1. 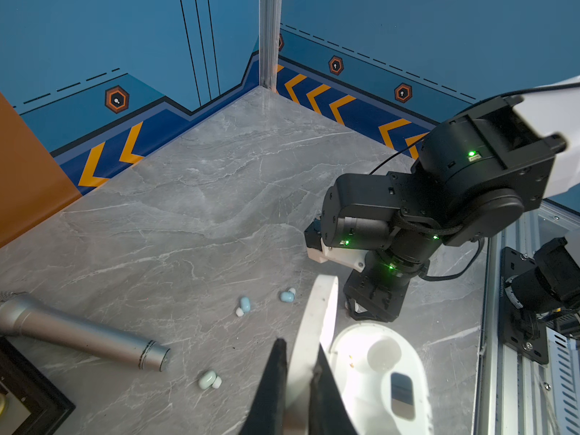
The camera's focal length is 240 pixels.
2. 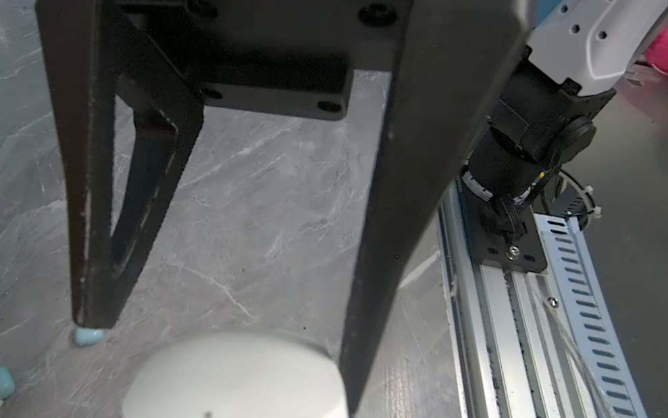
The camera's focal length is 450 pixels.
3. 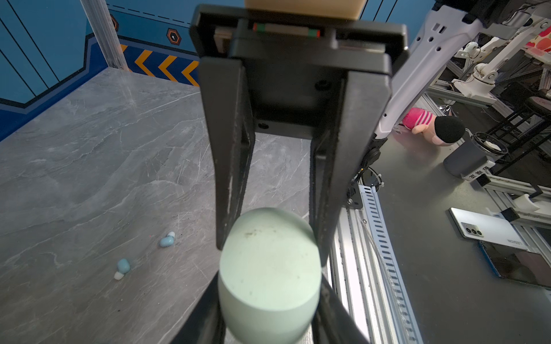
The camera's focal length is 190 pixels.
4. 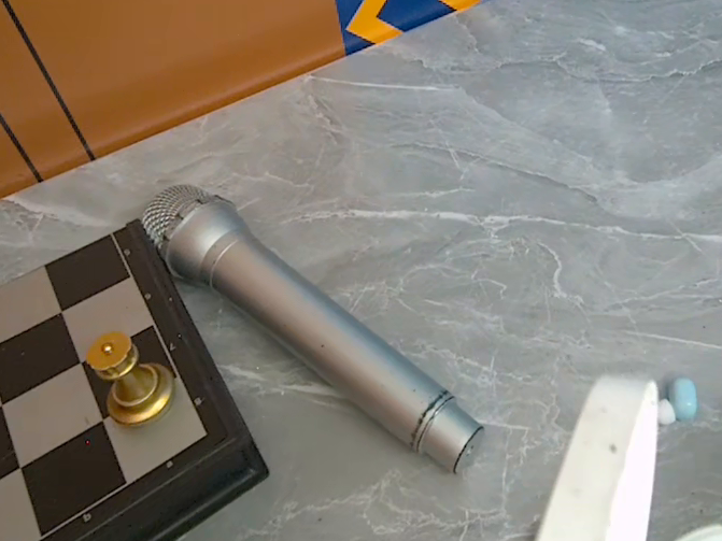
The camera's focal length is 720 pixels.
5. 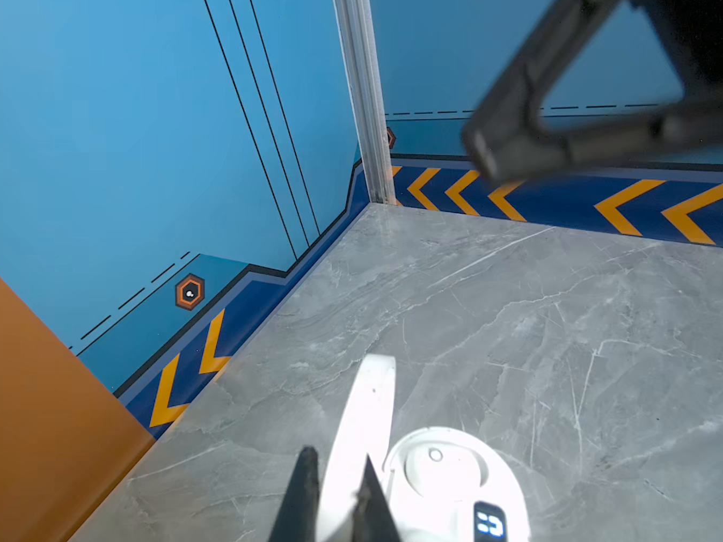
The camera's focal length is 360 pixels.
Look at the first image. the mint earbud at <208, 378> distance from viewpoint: 314 millimeters
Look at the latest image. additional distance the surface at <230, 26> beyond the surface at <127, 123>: 81 millimeters
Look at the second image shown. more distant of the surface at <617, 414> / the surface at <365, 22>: the surface at <617, 414>
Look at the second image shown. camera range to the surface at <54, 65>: 95 millimeters
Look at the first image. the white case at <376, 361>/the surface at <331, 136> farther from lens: the surface at <331, 136>
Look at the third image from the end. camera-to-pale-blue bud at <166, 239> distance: 331 millimeters
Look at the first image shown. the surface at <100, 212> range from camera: 448 millimeters
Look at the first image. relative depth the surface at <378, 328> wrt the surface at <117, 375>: -198 millimeters
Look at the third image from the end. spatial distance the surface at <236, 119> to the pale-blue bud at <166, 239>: 323 millimeters
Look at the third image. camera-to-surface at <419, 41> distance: 301 millimeters
